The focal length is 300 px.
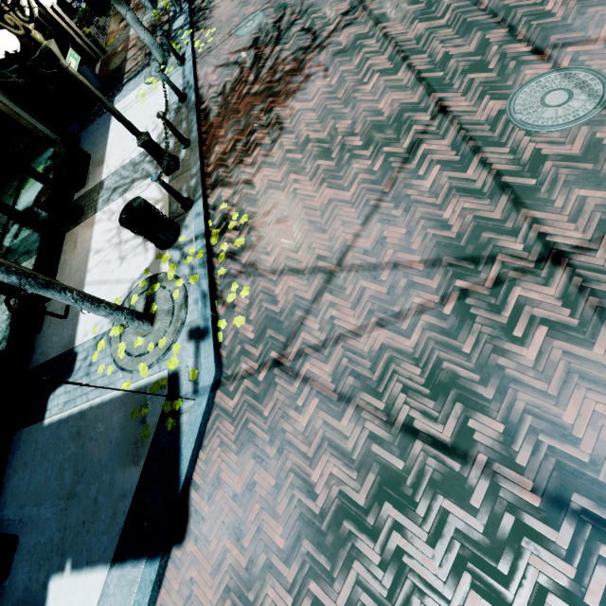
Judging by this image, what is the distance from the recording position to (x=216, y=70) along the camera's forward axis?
8.18 meters

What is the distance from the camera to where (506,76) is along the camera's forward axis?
4.21 m

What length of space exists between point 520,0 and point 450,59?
124cm

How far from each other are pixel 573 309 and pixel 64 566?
708 cm

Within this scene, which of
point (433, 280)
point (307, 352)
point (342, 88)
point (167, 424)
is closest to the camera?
point (433, 280)

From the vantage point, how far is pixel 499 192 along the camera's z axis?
3.66 m

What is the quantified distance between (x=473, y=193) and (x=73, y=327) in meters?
7.65

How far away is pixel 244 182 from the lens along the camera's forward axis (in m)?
5.88

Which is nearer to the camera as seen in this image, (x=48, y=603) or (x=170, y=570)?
(x=170, y=570)

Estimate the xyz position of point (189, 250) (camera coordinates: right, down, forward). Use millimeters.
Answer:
(-2066, -959, 5531)

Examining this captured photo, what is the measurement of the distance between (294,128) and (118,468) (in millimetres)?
6465

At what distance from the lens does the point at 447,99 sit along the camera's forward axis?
177 inches

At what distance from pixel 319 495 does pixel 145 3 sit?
1778cm

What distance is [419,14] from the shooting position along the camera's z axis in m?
5.46

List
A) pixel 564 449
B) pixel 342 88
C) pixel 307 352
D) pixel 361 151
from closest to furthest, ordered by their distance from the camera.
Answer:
1. pixel 564 449
2. pixel 307 352
3. pixel 361 151
4. pixel 342 88

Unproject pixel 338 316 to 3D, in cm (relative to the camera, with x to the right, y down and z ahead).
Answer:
(47, 18, 398)

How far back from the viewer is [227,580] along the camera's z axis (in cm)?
339

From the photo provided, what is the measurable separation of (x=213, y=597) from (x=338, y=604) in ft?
4.90

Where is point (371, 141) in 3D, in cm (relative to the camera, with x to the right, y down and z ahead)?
(110, -258, 485)

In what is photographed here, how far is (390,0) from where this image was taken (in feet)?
19.6

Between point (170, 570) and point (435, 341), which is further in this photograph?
point (170, 570)

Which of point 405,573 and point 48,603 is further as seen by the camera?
point 48,603

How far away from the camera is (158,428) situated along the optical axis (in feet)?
14.5
